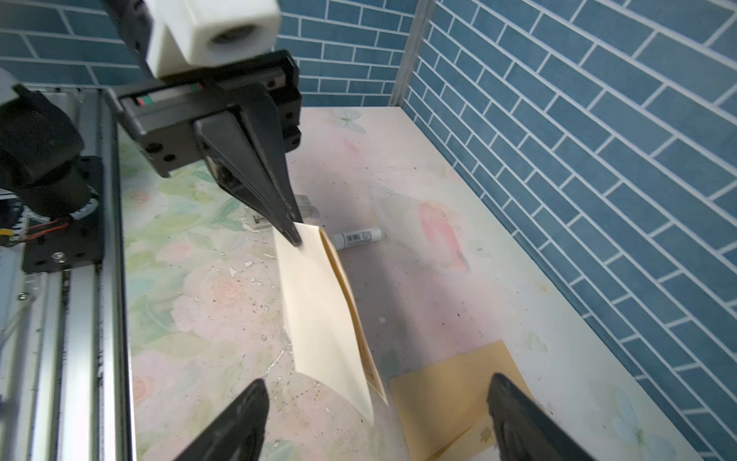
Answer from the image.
- fingertips → the white glue stick at column 349, row 239: 36.8 centimetres
